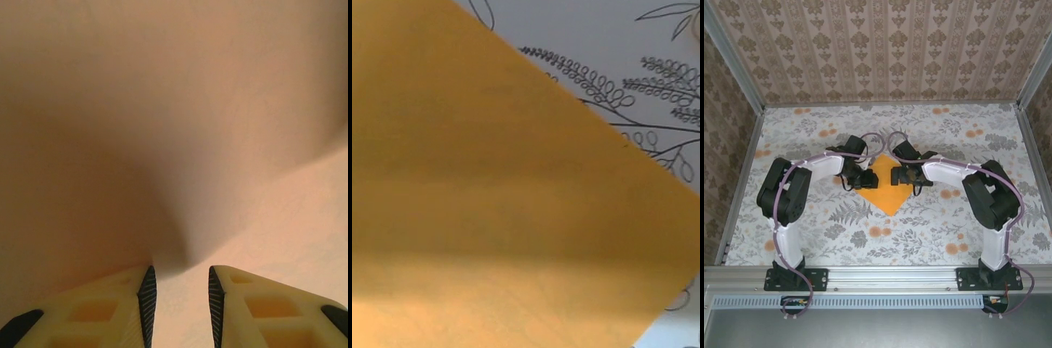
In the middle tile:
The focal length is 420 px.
Question: What is the Euclidean distance from the gripper fingertips to the sheet seen at <416, 222> in centimeters?
Answer: Approximately 3.1 cm.

